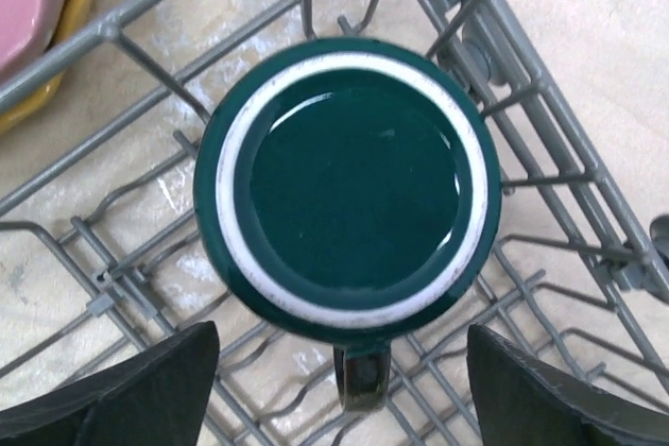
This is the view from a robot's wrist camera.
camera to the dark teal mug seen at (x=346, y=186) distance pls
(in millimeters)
Looks like 115 mm.

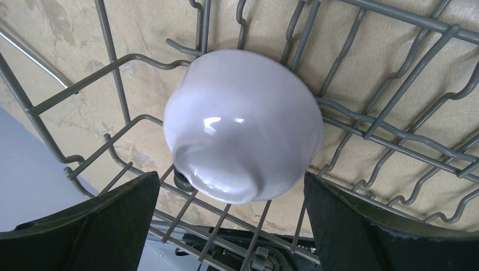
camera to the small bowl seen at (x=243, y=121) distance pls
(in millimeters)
Looks like 121 mm.

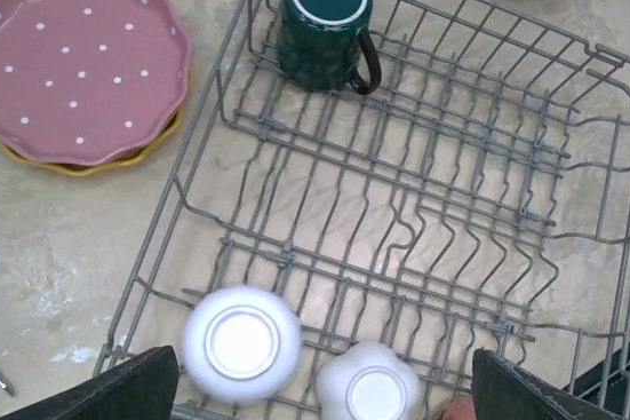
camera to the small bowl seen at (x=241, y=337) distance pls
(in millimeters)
Looks like 404 mm.

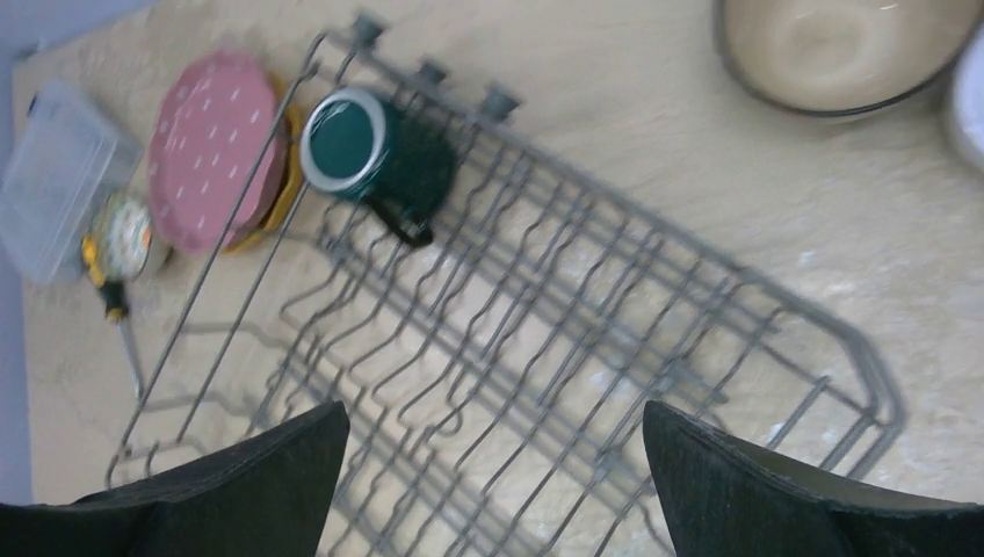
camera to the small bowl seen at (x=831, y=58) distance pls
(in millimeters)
Looks like 316 mm.

